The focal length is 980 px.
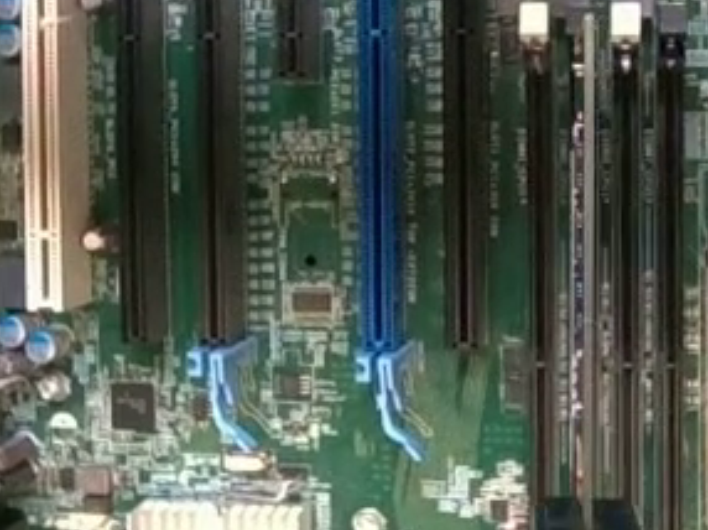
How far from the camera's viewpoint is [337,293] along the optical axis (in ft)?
0.819

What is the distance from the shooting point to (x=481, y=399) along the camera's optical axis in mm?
243

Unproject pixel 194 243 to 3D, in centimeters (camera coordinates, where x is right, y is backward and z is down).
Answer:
(-3.9, -25.5, -0.6)

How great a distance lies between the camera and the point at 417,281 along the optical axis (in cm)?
24.3

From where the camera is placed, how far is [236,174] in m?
0.250

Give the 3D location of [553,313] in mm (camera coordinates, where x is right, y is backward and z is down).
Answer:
(48, -234, 12)

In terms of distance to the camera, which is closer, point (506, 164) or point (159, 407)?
point (506, 164)

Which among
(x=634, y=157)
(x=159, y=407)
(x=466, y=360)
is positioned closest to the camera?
(x=634, y=157)

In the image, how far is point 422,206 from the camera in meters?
0.241

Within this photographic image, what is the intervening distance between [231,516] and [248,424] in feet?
0.073

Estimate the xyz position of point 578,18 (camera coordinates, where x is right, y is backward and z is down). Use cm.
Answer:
(5.0, -20.9, -5.5)

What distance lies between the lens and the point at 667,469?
0.231 meters

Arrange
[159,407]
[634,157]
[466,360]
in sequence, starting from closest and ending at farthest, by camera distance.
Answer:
[634,157], [466,360], [159,407]

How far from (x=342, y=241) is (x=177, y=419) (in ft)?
0.209

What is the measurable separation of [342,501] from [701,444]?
9.1 centimetres

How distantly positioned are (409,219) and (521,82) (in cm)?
4.3

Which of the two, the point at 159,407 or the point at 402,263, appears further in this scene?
the point at 159,407

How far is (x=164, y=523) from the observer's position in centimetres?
25.6

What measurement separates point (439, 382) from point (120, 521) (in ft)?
0.305

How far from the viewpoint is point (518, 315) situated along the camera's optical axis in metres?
0.238

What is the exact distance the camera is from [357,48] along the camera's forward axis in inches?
9.17

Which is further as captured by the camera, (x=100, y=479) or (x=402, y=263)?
(x=100, y=479)

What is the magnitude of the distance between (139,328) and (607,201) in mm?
118
